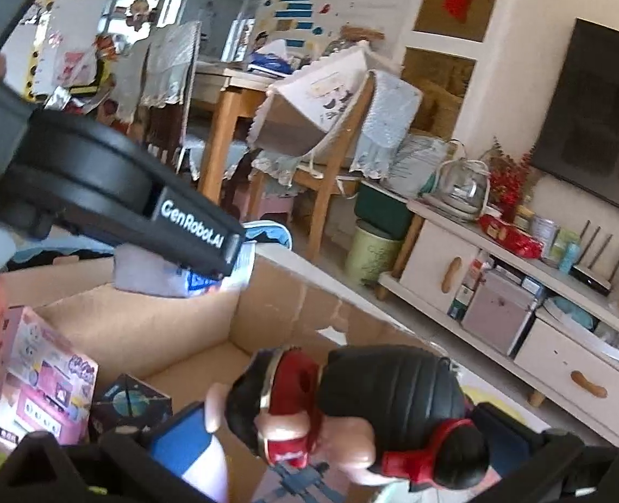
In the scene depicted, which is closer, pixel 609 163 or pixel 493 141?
pixel 609 163

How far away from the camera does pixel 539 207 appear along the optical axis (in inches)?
52.43

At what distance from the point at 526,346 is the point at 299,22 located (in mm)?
2180

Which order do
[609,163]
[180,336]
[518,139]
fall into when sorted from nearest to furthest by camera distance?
[180,336] → [609,163] → [518,139]

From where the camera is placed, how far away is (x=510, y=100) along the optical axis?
1.39 meters

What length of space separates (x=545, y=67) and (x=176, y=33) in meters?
1.41

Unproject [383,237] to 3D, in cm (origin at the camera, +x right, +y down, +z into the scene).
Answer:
(29.3, -5.8, 157.1)

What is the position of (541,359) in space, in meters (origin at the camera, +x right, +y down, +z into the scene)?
(0.730, 0.323, 1.074)

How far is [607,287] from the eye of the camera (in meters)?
1.09

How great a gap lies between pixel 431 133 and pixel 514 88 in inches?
17.00

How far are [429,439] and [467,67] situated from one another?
1.77m

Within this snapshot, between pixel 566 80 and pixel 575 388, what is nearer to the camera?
pixel 575 388

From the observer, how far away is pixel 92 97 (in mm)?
2384

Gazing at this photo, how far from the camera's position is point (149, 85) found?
1.43 m

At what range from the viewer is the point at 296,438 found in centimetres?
9.5

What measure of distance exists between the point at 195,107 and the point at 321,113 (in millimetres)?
648

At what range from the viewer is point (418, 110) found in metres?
1.71

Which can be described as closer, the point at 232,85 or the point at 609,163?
the point at 609,163

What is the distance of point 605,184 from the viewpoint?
1.11 meters

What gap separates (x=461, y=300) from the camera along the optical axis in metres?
1.30

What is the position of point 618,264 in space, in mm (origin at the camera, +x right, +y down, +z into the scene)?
(1087, 1, 1116)

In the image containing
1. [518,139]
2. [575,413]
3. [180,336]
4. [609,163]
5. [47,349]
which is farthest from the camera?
[518,139]

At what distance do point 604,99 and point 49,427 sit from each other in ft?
5.35
